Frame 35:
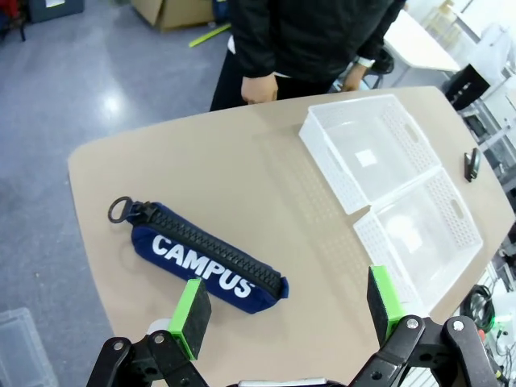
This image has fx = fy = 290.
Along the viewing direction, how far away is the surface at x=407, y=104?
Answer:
31 in.
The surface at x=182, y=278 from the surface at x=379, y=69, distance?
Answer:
75 in.
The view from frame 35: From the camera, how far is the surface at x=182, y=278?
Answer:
15 in.
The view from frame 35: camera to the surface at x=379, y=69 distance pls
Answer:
68 in.
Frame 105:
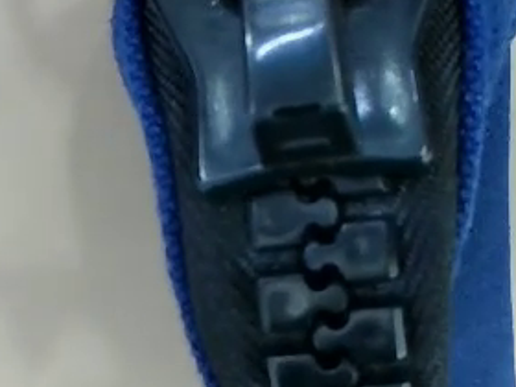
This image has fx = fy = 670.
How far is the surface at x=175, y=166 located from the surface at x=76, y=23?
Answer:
3 in.
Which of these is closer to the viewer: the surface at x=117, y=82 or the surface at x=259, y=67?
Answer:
The surface at x=259, y=67.
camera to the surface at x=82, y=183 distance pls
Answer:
6 in.
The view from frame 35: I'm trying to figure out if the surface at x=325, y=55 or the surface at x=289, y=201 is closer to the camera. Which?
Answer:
The surface at x=289, y=201.
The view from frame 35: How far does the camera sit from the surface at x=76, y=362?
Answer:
37 in.
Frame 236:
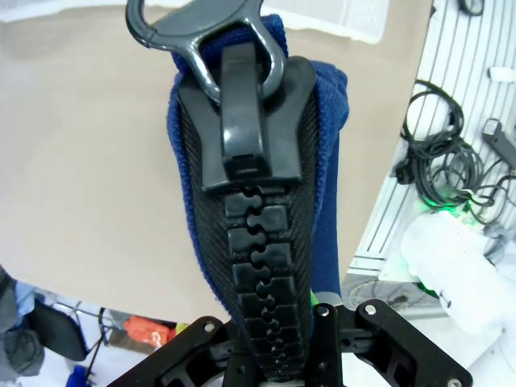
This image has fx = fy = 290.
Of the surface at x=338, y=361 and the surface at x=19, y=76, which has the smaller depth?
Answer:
The surface at x=338, y=361.
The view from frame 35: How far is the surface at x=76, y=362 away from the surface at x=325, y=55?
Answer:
57 in.
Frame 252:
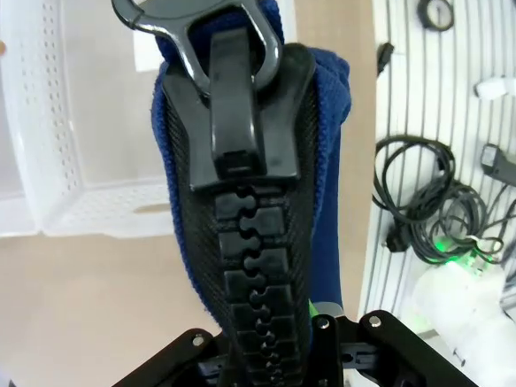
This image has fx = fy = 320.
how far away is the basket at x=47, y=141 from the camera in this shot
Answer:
9 in.
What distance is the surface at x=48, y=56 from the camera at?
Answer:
9 in.
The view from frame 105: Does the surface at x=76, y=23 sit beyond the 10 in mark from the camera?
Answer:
Nope.
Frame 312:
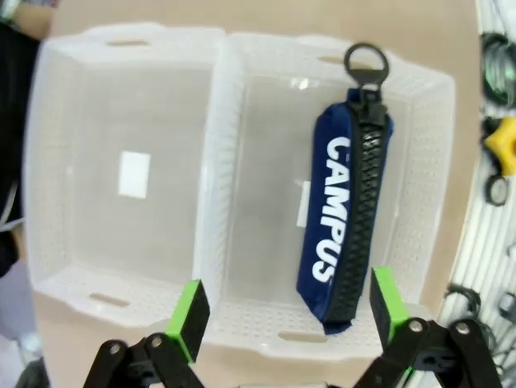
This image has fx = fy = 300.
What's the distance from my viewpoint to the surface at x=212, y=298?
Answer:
12 in.
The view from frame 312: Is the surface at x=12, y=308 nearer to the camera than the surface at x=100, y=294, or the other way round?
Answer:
The surface at x=100, y=294.
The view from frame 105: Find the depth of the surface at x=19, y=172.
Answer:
6 in.
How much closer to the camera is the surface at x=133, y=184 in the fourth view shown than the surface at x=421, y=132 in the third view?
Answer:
7 in.
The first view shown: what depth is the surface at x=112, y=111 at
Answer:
60 in.
